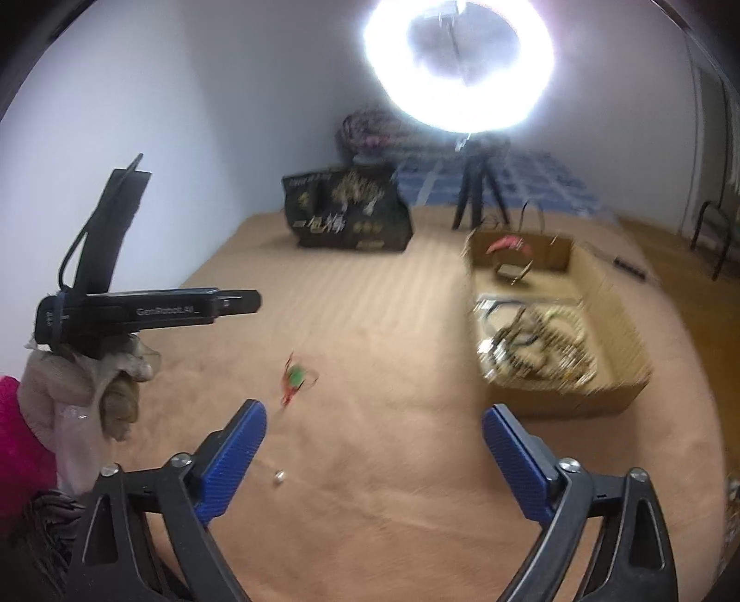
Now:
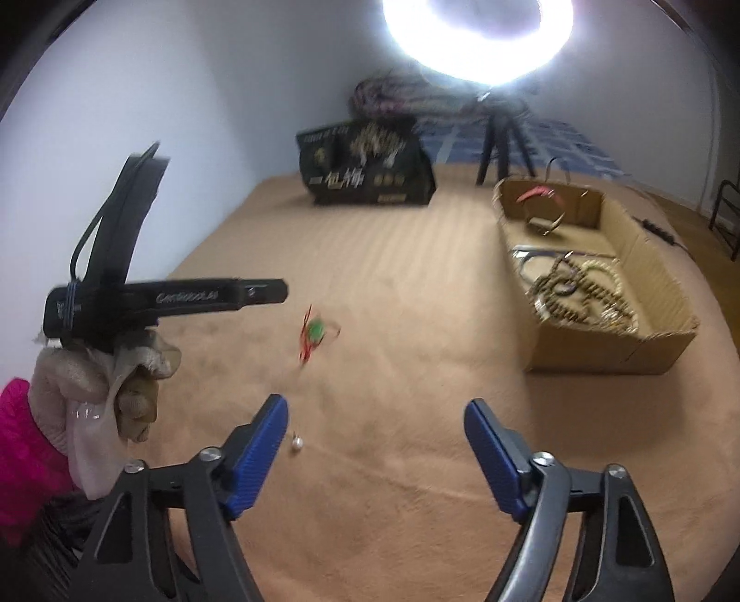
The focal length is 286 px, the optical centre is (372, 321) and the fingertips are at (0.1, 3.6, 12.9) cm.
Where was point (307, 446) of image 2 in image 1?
[288, 479]
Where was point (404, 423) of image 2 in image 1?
[372, 462]
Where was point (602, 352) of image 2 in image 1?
[551, 402]
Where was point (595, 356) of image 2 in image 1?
[544, 407]
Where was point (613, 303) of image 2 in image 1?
[572, 351]
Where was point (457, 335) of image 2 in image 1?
[422, 384]
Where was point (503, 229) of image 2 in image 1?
[472, 280]
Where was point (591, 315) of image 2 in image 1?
[548, 363]
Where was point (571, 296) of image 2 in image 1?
[531, 345]
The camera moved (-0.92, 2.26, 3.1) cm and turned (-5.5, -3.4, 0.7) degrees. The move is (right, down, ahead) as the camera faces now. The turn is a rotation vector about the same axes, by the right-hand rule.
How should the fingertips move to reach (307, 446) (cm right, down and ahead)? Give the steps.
Same point in image 1: (288, 479)
Lens distortion: too large to triangulate
Estimated depth ≈ 20.3 cm
Right of the camera ≈ -5.0 cm
Down from the camera ≈ 9.7 cm
From the fingertips = (right, down, depth) − fingertips = (-5.0, 9.7, 20.3) − (0.1, 3.6, 12.9) = (-5.1, 6.1, 7.4) cm
Between the fingers? no
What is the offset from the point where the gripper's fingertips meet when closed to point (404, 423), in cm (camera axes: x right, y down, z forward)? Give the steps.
Same point in image 1: (372, 462)
Lens distortion: too large to triangulate
Estimated depth ≈ 20.0 cm
Right of the camera ≈ 2.4 cm
Down from the camera ≈ 7.5 cm
From the fingertips = (right, down, depth) − fingertips = (2.4, 7.5, 20.0) − (0.1, 3.6, 12.9) = (2.3, 3.9, 7.1) cm
Between the fingers? no
